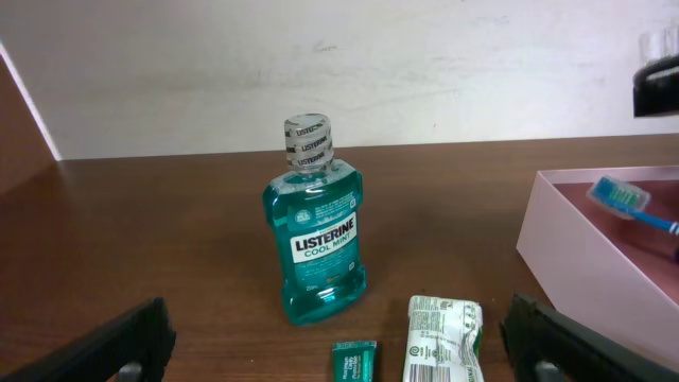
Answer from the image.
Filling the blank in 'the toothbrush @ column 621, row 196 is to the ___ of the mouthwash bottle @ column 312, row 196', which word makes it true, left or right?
Right

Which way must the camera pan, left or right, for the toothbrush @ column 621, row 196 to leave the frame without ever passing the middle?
Left

